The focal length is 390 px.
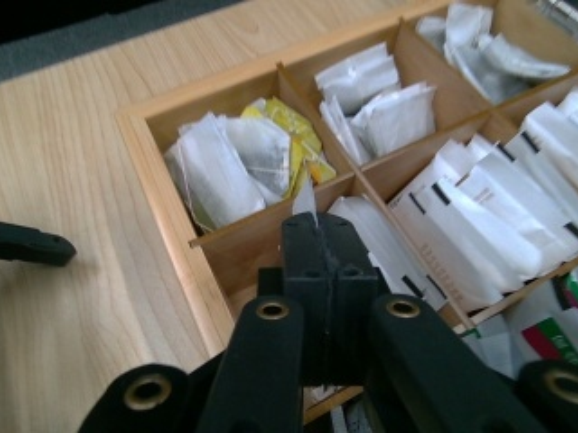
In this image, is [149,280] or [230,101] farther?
[149,280]

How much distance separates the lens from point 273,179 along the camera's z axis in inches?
6.83

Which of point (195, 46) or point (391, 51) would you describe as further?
point (195, 46)

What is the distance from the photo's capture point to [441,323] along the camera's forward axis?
0.224 feet

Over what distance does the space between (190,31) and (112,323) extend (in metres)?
0.233

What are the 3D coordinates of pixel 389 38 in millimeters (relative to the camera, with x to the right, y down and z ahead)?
(52, -92, 204)

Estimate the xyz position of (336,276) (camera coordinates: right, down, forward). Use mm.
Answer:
(10, 12, 81)

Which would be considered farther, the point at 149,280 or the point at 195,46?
the point at 195,46

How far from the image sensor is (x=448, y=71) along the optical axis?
7.40 inches

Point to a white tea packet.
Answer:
(306,195)

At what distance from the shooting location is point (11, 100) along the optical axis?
28.3 centimetres

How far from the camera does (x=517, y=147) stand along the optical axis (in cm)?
16.4

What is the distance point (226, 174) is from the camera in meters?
0.165

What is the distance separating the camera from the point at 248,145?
17.7 cm

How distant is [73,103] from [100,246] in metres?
0.122

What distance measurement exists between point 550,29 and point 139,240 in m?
0.248

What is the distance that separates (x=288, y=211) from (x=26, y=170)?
19.9 cm

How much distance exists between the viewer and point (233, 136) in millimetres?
180
